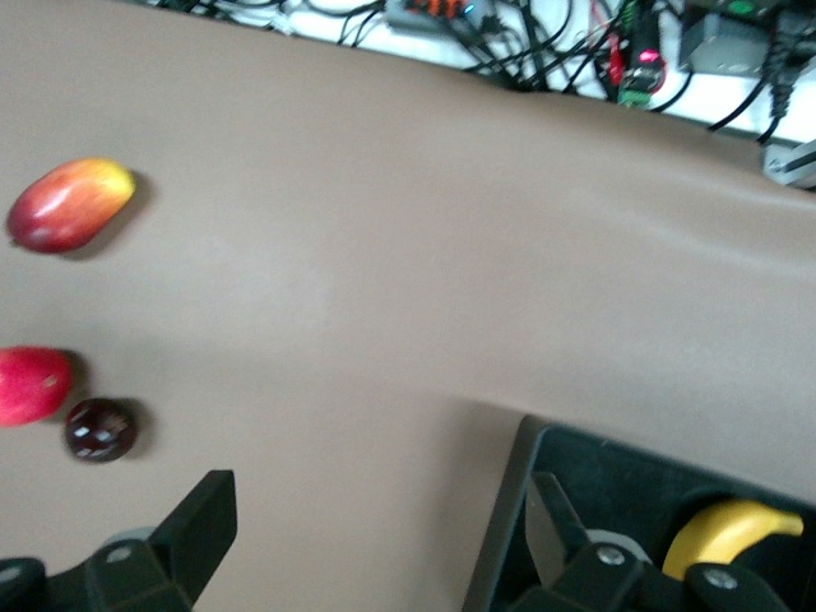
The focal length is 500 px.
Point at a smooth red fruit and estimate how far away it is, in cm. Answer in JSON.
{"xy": [32, 384], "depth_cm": 43.4}
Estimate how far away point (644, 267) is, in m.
0.48
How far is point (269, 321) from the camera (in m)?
0.48
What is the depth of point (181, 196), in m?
0.49
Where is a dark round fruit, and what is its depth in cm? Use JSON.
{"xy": [101, 429], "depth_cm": 43.8}
